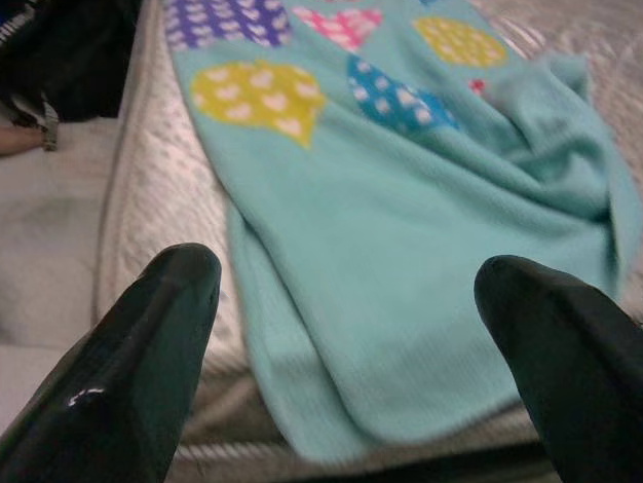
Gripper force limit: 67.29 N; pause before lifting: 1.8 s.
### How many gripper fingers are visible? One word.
Two

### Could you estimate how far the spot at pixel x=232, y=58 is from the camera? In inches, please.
Around 15.4 inches

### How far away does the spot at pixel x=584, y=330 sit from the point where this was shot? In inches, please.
Around 2.6 inches

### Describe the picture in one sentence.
A teal cloth with colorful heart shapes lies on a shiny, pale surface, with dark gripper fingers in the foreground.

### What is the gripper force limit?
67.29 N

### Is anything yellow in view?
Yes, there are yellow shapes on the cloth.

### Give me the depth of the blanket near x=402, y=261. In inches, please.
Around 10.2 inches

